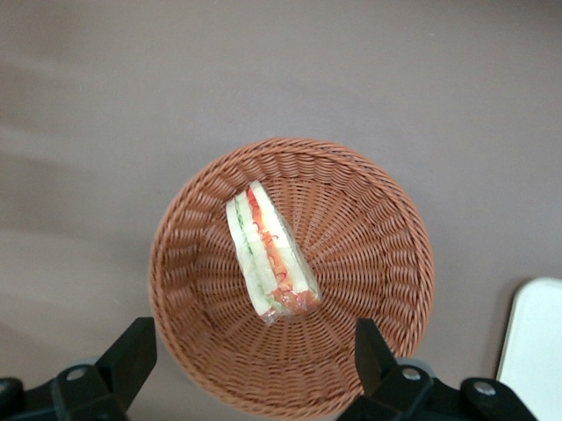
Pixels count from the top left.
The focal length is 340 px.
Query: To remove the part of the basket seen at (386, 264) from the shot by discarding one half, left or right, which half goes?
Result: Right.
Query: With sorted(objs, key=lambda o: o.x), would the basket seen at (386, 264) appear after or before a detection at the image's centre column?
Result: After.
